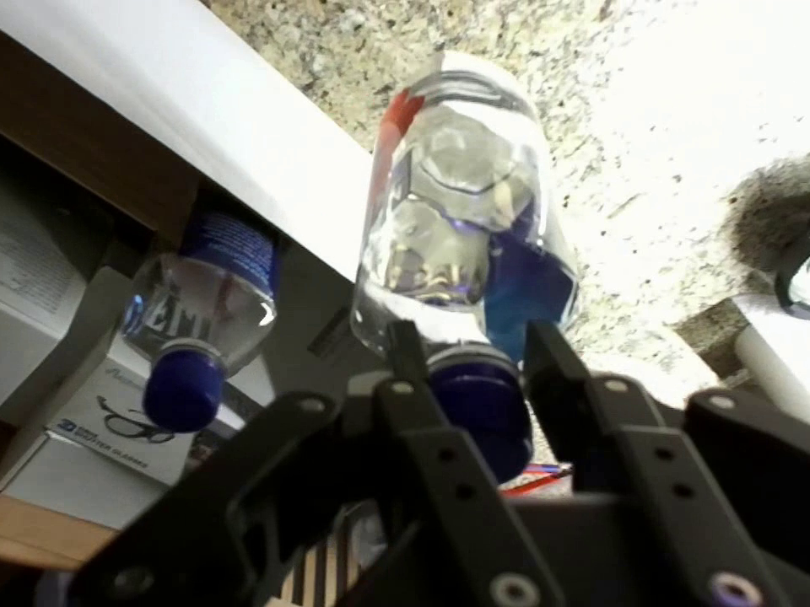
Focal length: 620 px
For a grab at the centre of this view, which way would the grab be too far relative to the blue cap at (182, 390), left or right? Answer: right
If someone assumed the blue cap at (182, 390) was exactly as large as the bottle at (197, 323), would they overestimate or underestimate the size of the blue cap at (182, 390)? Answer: overestimate
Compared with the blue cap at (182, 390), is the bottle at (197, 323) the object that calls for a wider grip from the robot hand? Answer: yes
